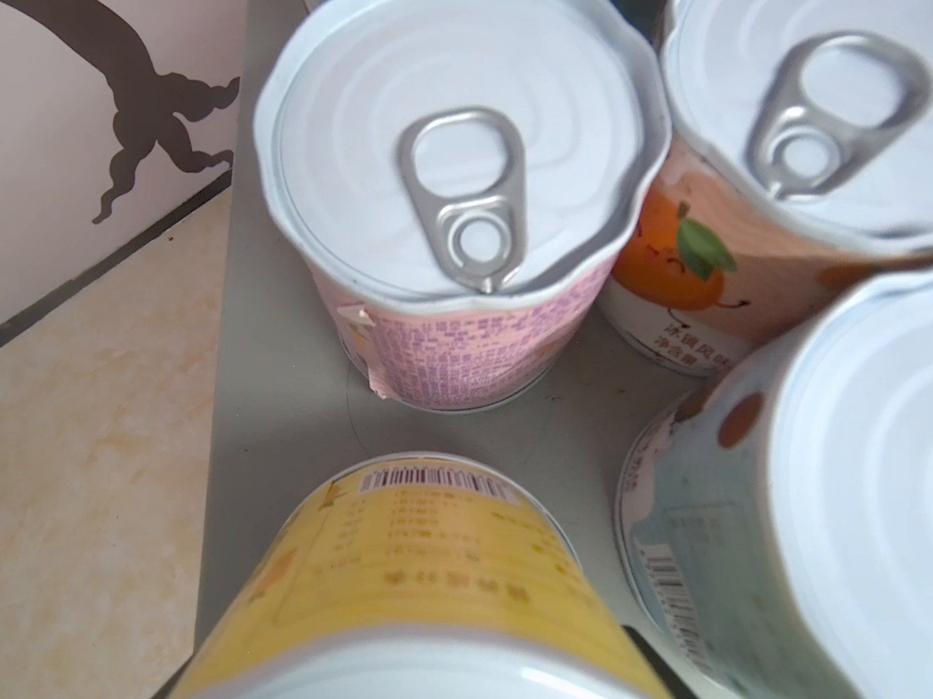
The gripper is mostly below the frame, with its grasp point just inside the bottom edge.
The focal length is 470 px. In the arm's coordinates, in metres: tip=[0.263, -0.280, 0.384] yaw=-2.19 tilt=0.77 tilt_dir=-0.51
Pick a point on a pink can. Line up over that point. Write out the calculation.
Pink can: pixel (459, 345)
Where the gripper would land: (450, 575)
Offset right in the image ~ 0.012 m
Offset up in the image ~ 0.055 m
Image right, in the arm's axes = (cos(yaw), sin(yaw)) = (cos(-2.19), sin(-2.19)) = (-0.580, -0.814)
Image up, in the arm's axes = (-sin(yaw), cos(yaw)) = (0.814, -0.580)
Move = offset right * image right + offset up * image up = 0.012 * (-0.580, -0.814) + 0.055 * (0.814, -0.580) = (0.038, -0.042) m
New position = tip + move = (0.263, -0.280) + (0.038, -0.042) = (0.301, -0.322) m
Length of the move = sqrt(0.038**2 + (-0.042)**2) = 0.057 m
Lined up before moving (within 0.02 m)? 0.057 >= 0.02, so no
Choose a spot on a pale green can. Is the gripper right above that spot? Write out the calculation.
Pale green can: pixel (697, 532)
Where the gripper would land: (450, 575)
Offset right in the image ~ 0.054 m
Offset up in the image ~ 0.024 m
Image right, in the arm's axes = (cos(yaw), sin(yaw)) = (cos(-2.19), sin(-2.19)) = (-0.580, -0.814)
Image up, in the arm's axes = (-sin(yaw), cos(yaw)) = (0.814, -0.580)
Move = offset right * image right + offset up * image up = 0.054 * (-0.580, -0.814) + 0.024 * (0.814, -0.580) = (-0.012, -0.058) m
New position = tip + move = (0.263, -0.280) + (-0.012, -0.058) = (0.251, -0.338) m
Length of the move = sqrt((-0.012)**2 + (-0.058)**2) = 0.059 m
Lined up (within 0.02 m)? 0.059 >= 0.02, so no
